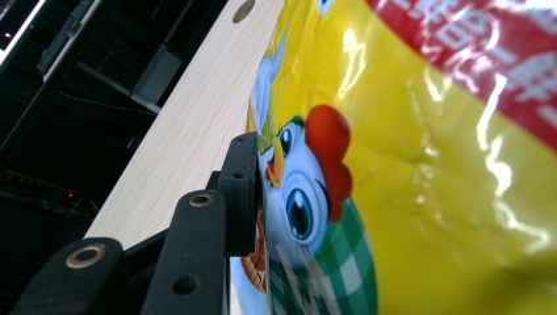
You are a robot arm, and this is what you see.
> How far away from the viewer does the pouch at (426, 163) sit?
4.9 centimeters
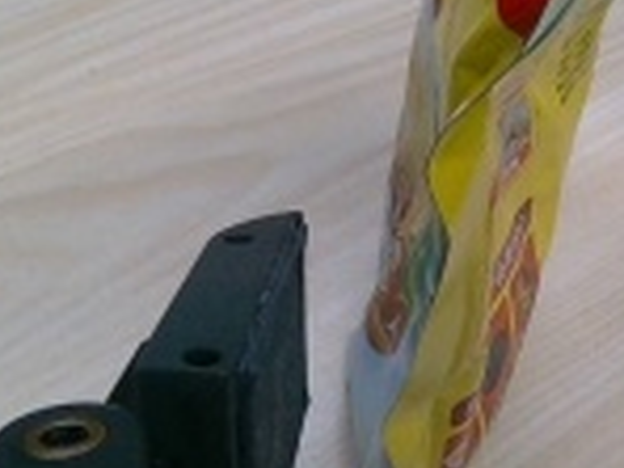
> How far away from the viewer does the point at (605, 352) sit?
20.5 centimeters
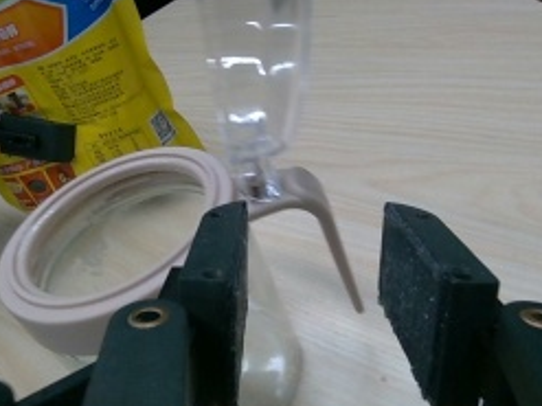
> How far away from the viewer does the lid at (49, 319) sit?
12.8 centimeters
